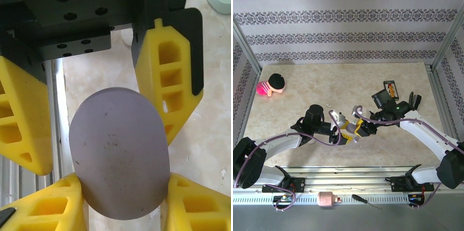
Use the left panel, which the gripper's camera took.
Confirm or deny: the lavender case at x=118, y=150 is wider than 0.65in.
yes

